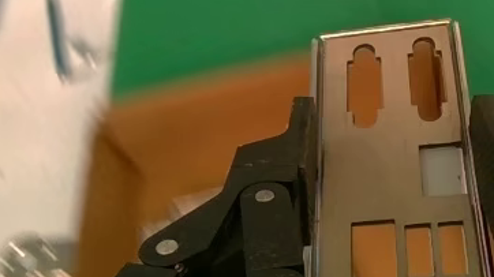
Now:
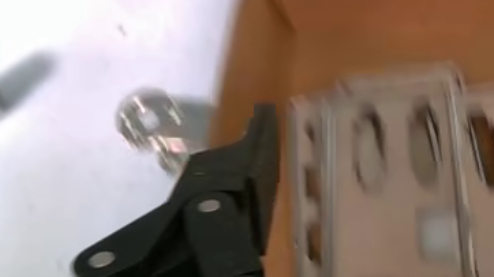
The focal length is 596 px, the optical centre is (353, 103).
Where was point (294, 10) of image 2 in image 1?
[139, 158]
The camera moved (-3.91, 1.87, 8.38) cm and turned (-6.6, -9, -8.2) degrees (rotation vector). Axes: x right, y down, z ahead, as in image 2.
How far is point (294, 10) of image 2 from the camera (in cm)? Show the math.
Match in image 1: (139, 158)
Lens distortion: small
Without the rotation = (139, 158) rotated by (6.6, 9, 8.2) degrees = (239, 65)
Shift in x = 239 − 294 = -55 px
Pixels from centre = 239 − 353 = -114 px
Depth = (focal length × move right − pixels from centre × move ahead) / shift = (596 × (-3.91) − (-114) × 8.38) / (-55) = (-2330.36 − (-955.32)) / (-55) = -1375.04 / (-55) = 25.0 cm
